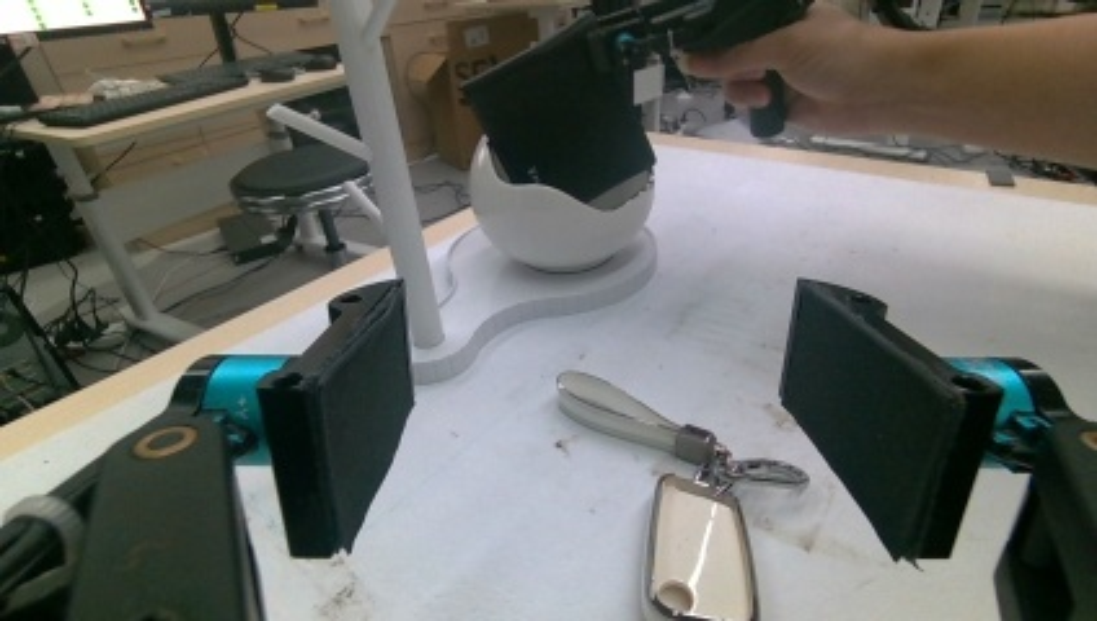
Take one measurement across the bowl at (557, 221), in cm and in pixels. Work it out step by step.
Physical size ≈ 11.8 cm
Edges: (472, 195), (639, 232)
Size in pixels = sqrt((639 - 472)^2 + (232 - 195)^2) = 171 px
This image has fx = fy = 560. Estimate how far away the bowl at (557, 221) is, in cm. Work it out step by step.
Distance from the camera = focal length * physical size / size in pixels = 560 * 11.8 / 171 = 38.6 cm
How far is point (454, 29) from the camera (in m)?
2.40
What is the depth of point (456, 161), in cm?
272.9
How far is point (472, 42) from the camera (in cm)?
246.6
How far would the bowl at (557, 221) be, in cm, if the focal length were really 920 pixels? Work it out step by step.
Distance from the camera = focal length * physical size / size in pixels = 920 * 11.8 / 171 = 63.5 cm
